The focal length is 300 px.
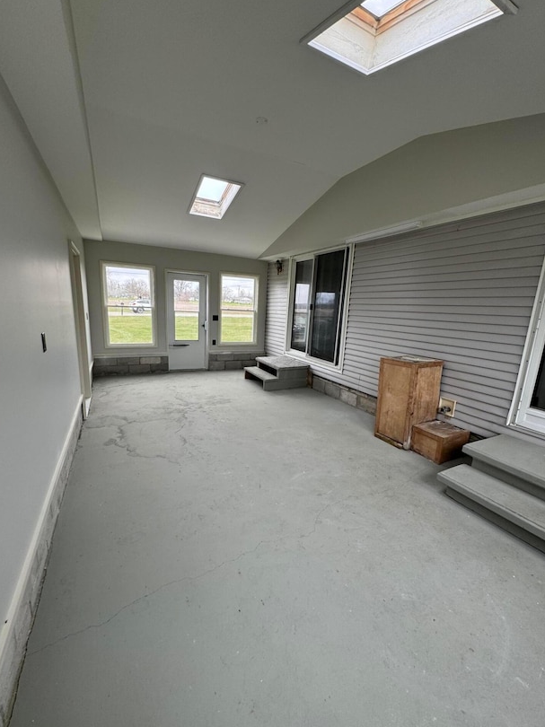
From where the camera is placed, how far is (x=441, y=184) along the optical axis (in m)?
2.78

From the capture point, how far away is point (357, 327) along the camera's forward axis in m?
4.53

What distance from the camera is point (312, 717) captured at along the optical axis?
107 centimetres

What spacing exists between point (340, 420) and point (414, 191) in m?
2.70

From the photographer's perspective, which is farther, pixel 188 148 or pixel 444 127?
pixel 188 148

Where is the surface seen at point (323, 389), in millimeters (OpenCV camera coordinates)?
(894, 451, 5271)

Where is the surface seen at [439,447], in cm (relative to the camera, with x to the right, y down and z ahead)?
(162, 82, 292)

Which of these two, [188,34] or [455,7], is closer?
[455,7]

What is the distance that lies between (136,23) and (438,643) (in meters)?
3.70

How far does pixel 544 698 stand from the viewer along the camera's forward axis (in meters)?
1.16

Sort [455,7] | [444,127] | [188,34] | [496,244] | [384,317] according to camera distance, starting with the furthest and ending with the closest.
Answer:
[384,317] → [496,244] → [444,127] → [188,34] → [455,7]

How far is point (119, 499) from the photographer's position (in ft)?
7.24

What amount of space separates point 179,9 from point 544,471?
3741 millimetres

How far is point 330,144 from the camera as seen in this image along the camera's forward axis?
2.98m

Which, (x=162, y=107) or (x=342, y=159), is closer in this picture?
(x=162, y=107)

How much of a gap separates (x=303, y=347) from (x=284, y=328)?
707 millimetres

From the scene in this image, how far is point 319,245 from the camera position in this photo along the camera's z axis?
4863 mm

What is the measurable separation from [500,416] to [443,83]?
2.64 m

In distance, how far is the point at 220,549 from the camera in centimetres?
179

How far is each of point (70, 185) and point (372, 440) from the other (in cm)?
397

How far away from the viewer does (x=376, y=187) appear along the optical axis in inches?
132

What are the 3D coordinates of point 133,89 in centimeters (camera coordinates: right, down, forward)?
(-107, -211, 237)

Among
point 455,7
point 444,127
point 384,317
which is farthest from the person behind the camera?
point 384,317
